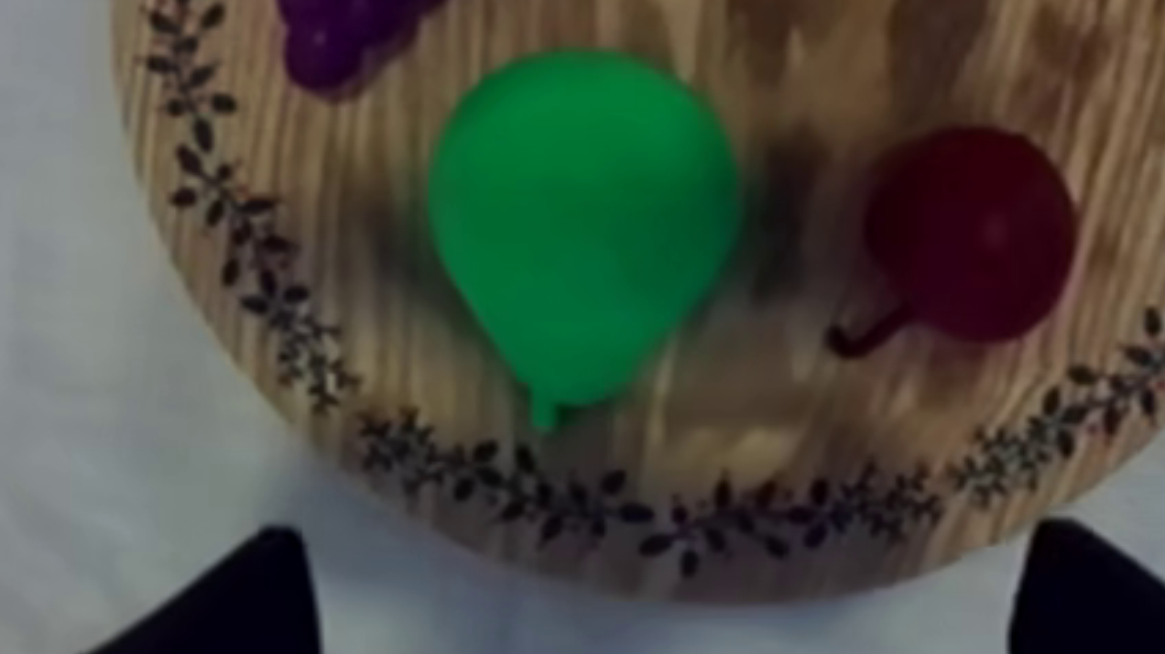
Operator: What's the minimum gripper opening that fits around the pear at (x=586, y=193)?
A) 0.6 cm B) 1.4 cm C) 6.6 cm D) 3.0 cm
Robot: C) 6.6 cm
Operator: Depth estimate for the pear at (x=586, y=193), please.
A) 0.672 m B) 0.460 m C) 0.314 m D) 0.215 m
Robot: D) 0.215 m
